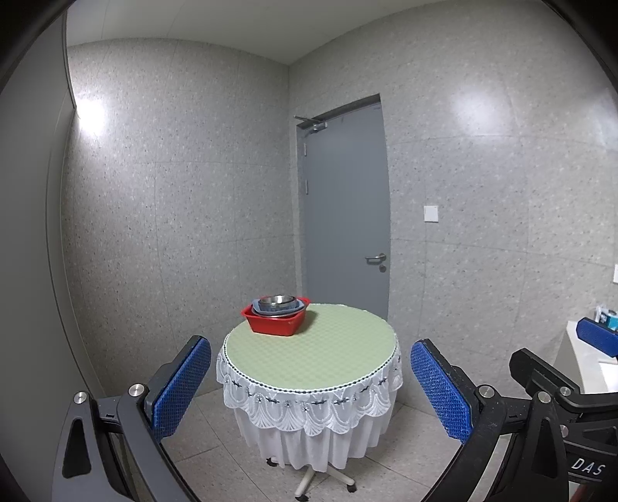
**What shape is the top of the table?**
The tabletop is round.

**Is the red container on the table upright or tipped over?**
Upright

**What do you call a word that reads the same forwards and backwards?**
A palindrome

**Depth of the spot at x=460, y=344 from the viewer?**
0.98 m

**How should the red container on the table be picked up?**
Grip it by its rim and keep it level so the bowls stacked inside don't fall out.

